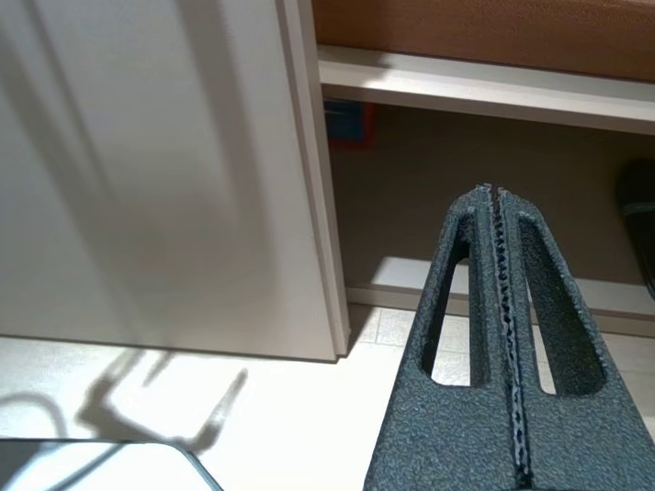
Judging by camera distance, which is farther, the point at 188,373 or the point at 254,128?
the point at 188,373

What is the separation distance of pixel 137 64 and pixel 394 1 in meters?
0.235

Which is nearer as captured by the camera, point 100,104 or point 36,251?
point 100,104

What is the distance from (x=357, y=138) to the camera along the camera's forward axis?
3.300 feet

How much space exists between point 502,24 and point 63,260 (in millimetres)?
559

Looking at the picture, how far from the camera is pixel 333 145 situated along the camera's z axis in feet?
3.328

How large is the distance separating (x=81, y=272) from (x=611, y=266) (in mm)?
732

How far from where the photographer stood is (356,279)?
884 millimetres

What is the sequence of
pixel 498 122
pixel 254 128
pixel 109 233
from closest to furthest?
pixel 254 128
pixel 109 233
pixel 498 122

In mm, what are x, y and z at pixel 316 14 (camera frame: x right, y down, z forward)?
(-11, -226, 583)

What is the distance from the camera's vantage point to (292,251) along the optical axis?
26.00 inches

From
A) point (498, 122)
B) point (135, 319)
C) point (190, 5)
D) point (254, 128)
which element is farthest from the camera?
point (498, 122)

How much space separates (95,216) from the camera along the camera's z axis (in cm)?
66.5

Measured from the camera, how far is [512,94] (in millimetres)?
555

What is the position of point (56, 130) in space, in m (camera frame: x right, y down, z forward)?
(-0.237, -0.102, 0.569)

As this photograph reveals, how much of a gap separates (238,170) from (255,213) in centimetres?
6.2

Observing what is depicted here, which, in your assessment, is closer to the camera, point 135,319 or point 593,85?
point 593,85

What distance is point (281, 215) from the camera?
612mm

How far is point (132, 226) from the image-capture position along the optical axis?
2.199 feet

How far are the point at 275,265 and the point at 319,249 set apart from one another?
0.064 metres

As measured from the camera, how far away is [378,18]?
22.44 inches

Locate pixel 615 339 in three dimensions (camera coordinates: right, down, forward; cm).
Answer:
(44.0, 14.6, 85.2)

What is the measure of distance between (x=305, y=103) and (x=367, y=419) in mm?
487
